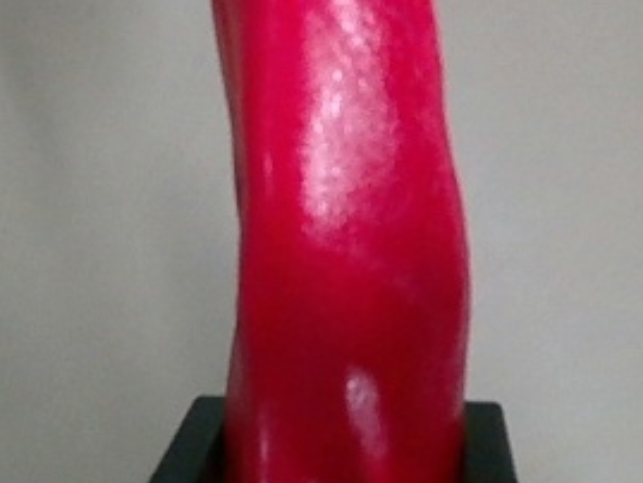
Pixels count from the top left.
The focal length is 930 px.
The 3D distance between the chili at [338, 252] and point [68, 347] comes to 11 inches.
The distance between the camera and point [211, 386] comes out to 16 inches.
The camera is separated from the chili at [338, 252] by 5 inches.
Of point [400, 453] and point [68, 347], the more remote from the camera is point [68, 347].
Of the pair point [565, 472] and point [352, 398], the one farther out is point [565, 472].
The camera sees point [484, 288] at a depth of 16 inches.
The distance from point [400, 453] to point [357, 130] is 2 inches.
